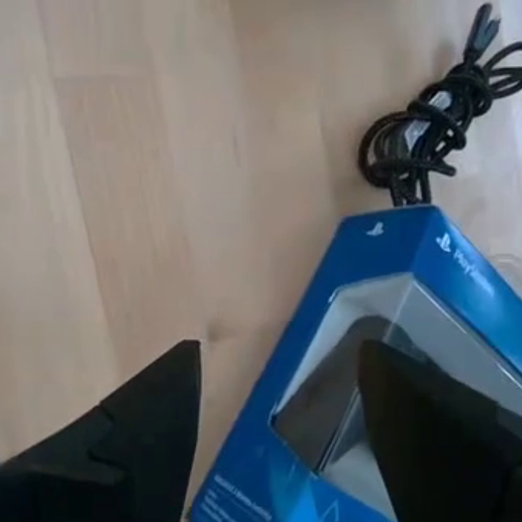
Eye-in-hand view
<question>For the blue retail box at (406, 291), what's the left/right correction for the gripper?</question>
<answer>Right: 2.5 inches.</answer>
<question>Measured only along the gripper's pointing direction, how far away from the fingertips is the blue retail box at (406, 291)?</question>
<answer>4.4 inches.</answer>
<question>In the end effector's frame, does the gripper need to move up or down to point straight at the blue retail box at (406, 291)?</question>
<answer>Down.</answer>
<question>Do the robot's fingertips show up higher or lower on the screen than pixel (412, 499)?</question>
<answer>Higher.</answer>
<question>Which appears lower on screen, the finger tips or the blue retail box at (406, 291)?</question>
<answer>The finger tips.</answer>
